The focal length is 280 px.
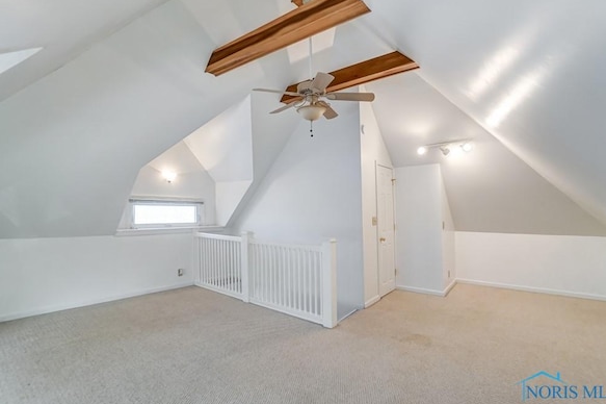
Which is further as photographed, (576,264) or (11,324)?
(576,264)

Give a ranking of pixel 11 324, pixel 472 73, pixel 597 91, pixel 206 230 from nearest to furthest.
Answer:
pixel 597 91, pixel 472 73, pixel 11 324, pixel 206 230

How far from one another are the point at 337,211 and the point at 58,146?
3501 mm

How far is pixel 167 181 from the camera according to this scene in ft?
17.3

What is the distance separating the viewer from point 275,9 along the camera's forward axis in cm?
309

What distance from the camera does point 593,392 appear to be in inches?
86.4

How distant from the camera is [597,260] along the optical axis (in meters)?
4.38

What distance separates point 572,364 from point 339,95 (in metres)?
3.24

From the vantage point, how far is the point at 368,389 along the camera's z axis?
2193mm

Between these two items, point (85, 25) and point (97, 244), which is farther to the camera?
point (97, 244)

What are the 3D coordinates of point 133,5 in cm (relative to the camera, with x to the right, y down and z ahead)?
(-122, -141, 201)

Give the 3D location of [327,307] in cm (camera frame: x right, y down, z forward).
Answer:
(29, 123, 333)

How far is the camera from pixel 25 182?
3.20m

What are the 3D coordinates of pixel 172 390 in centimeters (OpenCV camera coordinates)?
(-101, 145, 219)

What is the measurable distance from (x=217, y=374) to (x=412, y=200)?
3856mm

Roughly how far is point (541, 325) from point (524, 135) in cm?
235

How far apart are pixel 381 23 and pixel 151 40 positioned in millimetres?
2099

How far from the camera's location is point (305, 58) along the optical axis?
3.96m

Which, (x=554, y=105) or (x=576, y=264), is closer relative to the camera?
(x=554, y=105)

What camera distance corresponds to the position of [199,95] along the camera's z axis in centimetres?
352

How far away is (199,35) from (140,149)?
1.66 metres

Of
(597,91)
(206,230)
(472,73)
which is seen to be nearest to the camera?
(597,91)

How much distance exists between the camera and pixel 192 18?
8.80 ft
